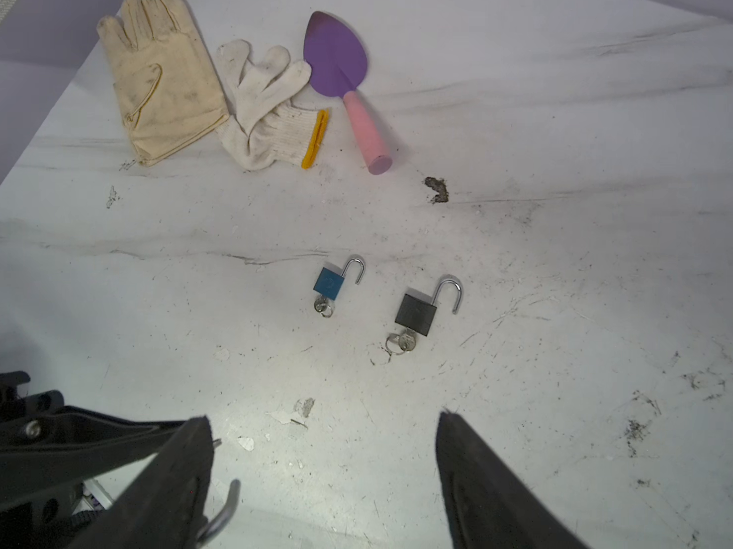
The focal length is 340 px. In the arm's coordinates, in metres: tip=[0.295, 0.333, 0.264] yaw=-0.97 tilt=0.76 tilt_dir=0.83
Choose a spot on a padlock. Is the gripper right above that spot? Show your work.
Padlock: pixel (330, 280)
Where the gripper would land: (368, 365)
Error right in the image ≈ -0.034 m
Error up in the image ≈ 0.076 m
Image right, in the arm's axes = (cos(yaw), sin(yaw)) = (cos(-0.97), sin(-0.97)) = (0.565, -0.825)
Image up, in the arm's axes = (-sin(yaw), cos(yaw)) = (0.825, 0.565)
Move = error right * image right + error up * image up = -0.034 * (0.565, -0.825) + 0.076 * (0.825, 0.565) = (0.043, 0.071) m
New position = tip + move = (0.295, 0.333) + (0.043, 0.071) = (0.338, 0.404) m
Distance to move = sqrt(0.043^2 + 0.071^2) = 0.083 m
Lined up (within 0.02 m)? 0.083 >= 0.02, so no
